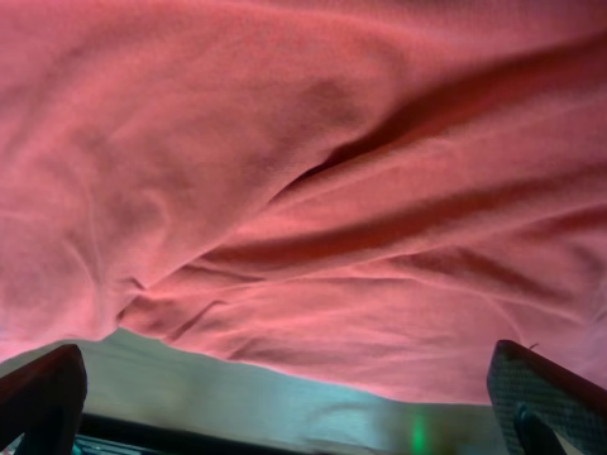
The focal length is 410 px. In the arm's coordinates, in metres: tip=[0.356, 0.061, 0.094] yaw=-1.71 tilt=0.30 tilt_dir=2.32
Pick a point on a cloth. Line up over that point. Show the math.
Cloth: at (335, 190)
Spot straight below the gripper: (331, 160)
Offset right in the picture ≈ 0.003 m
Offset up in the picture ≈ -0.016 m
Picture right, in the arm's axes = (cos(yaw), sin(yaw)) = (cos(-1.71), sin(-1.71)) = (-0.139, -0.990)
Picture up, in the arm's axes = (-sin(yaw), cos(yaw)) = (0.990, -0.139)
Move = offset right × picture right + offset up × picture up = 0.003 × (-0.139, -0.990) + (-0.016) × (0.990, -0.139) = (-0.016, -0.001) m
Target = tip + move = (0.356, 0.061) + (-0.016, -0.001) = (0.340, 0.060) m
Distance to move = √((-0.016)² + (-0.001)²) = 0.016 m
Already lined up (within 0.02 m)? 0.016 < 0.02, so yes
